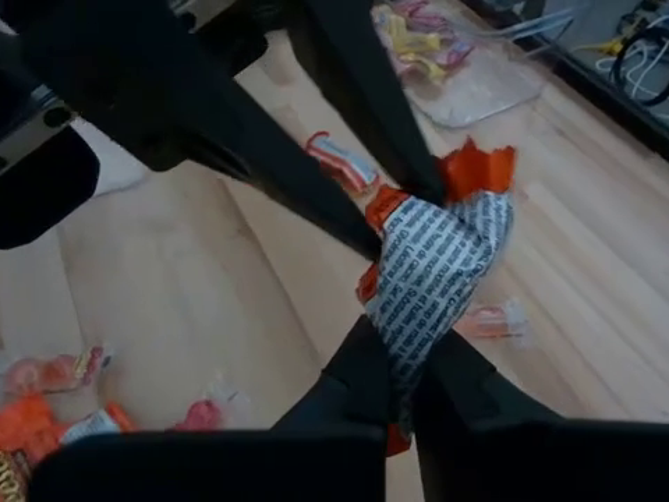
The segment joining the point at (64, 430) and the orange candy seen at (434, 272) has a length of 10.8 in.
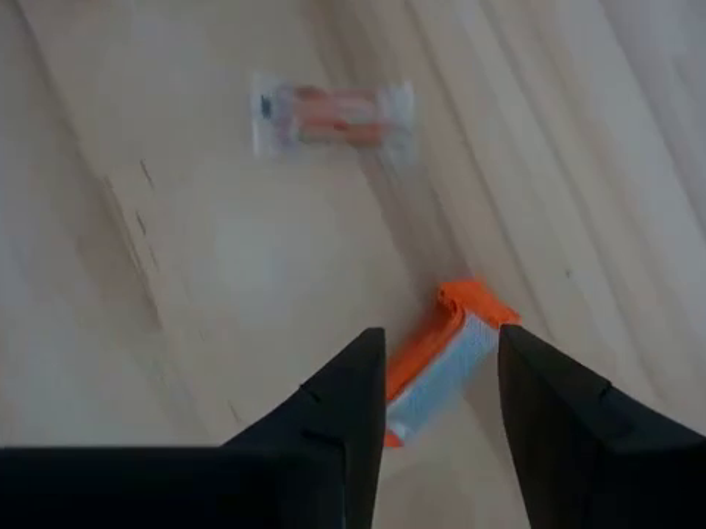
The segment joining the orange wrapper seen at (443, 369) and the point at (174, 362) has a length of 4.7 in.
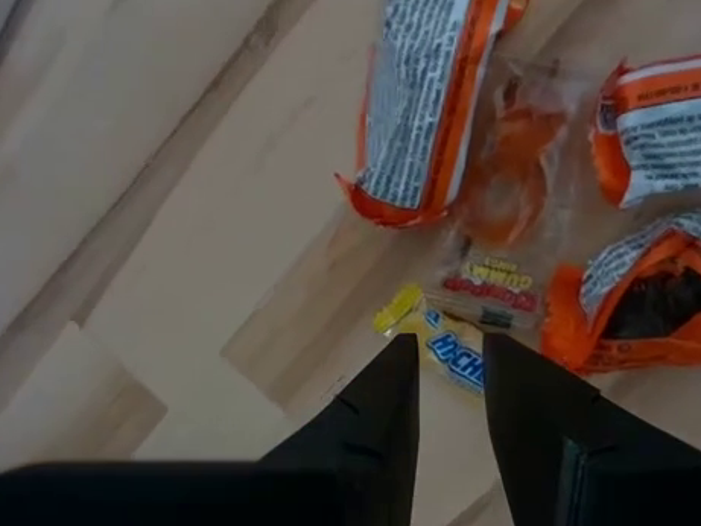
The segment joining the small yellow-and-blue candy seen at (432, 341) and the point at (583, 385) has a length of 2.6 in.
